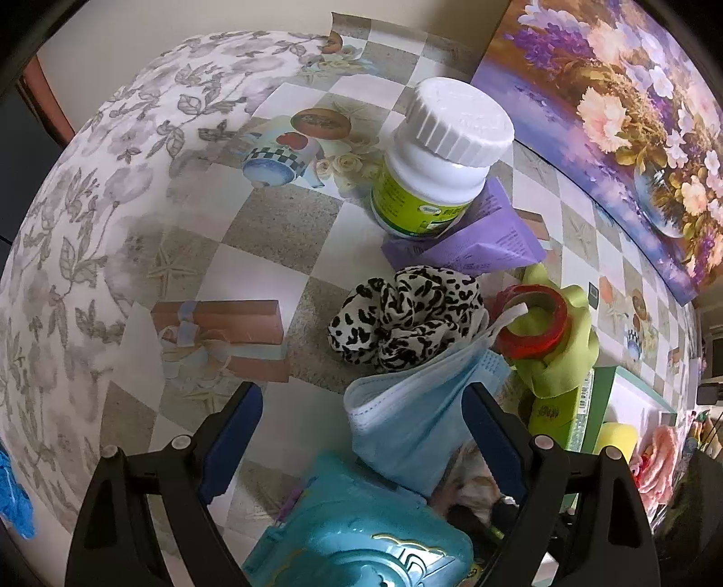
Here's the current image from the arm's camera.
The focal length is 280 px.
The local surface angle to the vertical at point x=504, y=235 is 78°.
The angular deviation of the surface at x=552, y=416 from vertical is 4°.
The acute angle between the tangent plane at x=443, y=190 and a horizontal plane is 76°.
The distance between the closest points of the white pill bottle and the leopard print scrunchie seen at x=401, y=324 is 25 millimetres.
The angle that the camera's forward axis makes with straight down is 17°.
